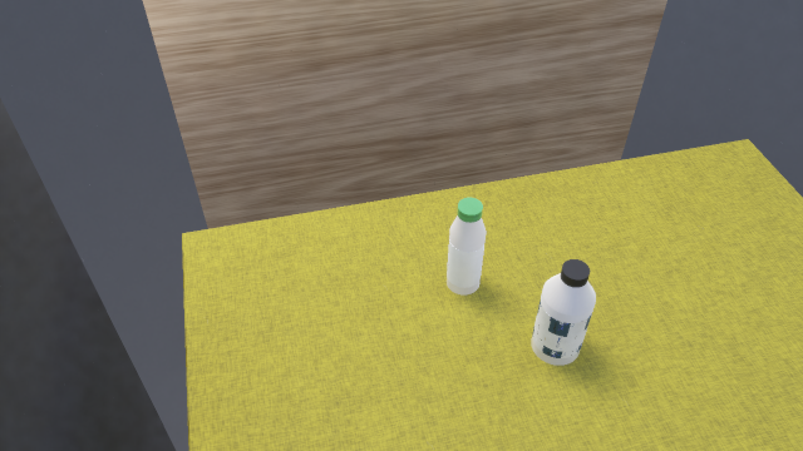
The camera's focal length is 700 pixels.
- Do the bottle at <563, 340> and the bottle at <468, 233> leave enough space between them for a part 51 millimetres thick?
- Yes.
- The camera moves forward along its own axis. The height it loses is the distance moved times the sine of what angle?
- 46°.
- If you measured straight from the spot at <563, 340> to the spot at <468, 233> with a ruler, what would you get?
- 166 millimetres.
